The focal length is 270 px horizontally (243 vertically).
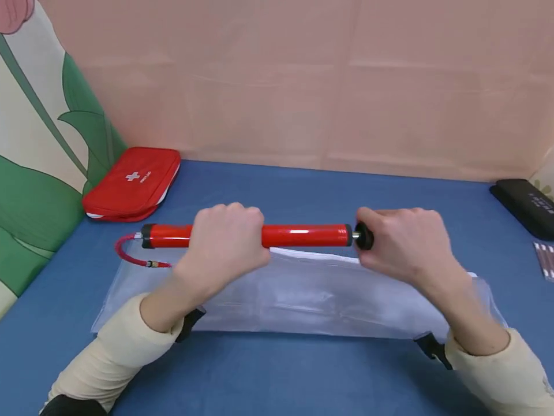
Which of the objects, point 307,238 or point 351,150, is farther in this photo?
point 351,150

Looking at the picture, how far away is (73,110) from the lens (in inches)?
20.69

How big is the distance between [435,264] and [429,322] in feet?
0.533

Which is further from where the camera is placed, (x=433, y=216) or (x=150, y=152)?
(x=150, y=152)

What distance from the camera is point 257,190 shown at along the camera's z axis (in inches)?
25.07

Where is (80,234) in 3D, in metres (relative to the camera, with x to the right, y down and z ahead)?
(-0.393, 0.058, 0.530)

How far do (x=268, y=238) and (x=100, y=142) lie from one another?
1.694 ft

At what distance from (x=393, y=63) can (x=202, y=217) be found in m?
0.472

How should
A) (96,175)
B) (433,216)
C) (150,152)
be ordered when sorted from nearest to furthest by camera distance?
(433,216), (96,175), (150,152)

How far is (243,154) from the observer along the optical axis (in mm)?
689

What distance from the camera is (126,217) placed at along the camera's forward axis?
545 millimetres

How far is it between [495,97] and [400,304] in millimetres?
479

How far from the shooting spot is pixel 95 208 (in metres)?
0.532

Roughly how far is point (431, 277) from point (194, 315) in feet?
0.899

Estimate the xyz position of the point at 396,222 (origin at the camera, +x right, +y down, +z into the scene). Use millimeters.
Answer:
(126, 17, 296)

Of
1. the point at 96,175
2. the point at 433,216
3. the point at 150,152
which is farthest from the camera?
the point at 150,152

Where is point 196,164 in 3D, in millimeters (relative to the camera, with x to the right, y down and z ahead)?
(-212, -127, 707)

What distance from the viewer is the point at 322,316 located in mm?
391

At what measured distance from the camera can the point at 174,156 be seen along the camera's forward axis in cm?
66.6

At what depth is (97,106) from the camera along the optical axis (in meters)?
0.576

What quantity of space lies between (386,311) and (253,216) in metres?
0.265

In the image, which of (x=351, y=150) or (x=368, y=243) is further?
(x=351, y=150)

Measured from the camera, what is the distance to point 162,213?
0.573 meters
